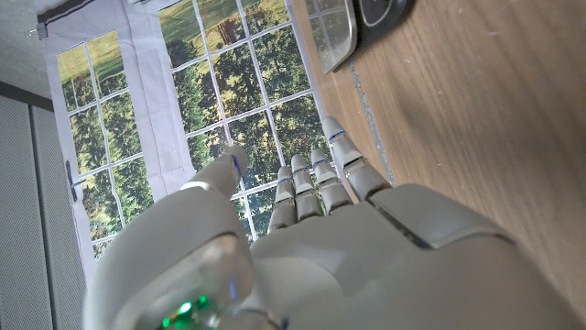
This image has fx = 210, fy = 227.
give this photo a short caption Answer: robot hand reaching past a wooden surface
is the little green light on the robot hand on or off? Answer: on
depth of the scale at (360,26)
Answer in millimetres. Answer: 194 mm
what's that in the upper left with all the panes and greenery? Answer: it looks like a printed sheet or curtain showing windows with trees and bushes behind them.
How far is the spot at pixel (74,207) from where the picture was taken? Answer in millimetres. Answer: 647 mm
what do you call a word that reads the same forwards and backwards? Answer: a palindrome
